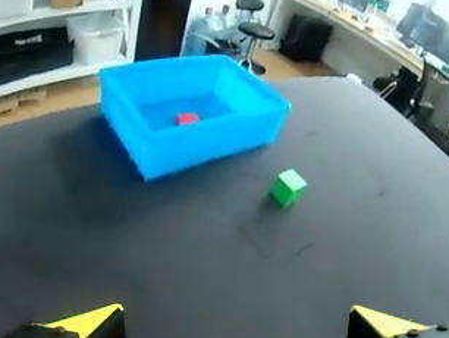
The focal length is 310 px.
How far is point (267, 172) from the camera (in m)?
0.423
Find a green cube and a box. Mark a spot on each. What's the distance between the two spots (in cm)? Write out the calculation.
Green cube: at (286, 185), depth ~ 37.4 cm
Box: at (135, 138), depth ~ 33.2 cm
Difference across the image ~ 18.3 cm
Depth difference = 37.4 - 33.2 = 4.2 cm
Total distance = sqrt(difference across the image**2 + depth difference**2) = sqrt(18.3**2 + 4.2**2) = 18.8 cm
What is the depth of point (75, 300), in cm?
23.6
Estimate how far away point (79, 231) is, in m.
0.284
